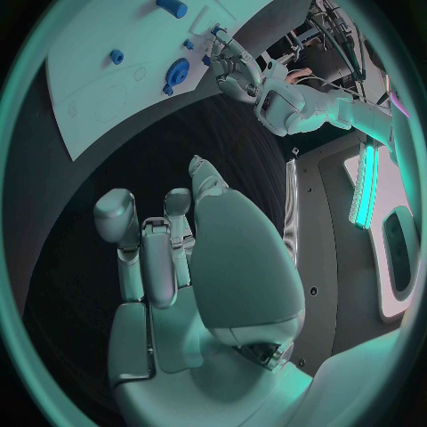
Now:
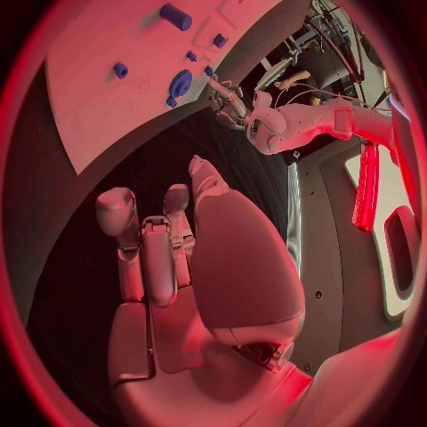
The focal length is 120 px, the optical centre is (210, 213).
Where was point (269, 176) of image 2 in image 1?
[268, 172]
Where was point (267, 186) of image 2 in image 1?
[265, 181]
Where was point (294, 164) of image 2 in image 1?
[292, 160]
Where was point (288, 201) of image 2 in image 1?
[286, 198]
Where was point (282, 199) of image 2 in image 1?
[280, 196]
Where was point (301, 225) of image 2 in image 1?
[298, 223]
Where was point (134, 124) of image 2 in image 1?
[130, 112]
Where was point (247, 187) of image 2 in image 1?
[245, 181]
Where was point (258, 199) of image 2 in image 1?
[256, 194]
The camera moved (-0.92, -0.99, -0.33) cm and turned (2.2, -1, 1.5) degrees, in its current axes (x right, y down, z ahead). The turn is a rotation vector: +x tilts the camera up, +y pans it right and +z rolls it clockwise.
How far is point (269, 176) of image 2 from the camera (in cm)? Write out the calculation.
Same point in image 1: (268, 172)
Lens distortion: too large to triangulate
Depth by eye ≈ 171.3 cm
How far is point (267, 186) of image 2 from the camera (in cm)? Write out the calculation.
Same point in image 1: (265, 181)
Lens distortion: too large to triangulate
Depth by eye ≈ 158.0 cm
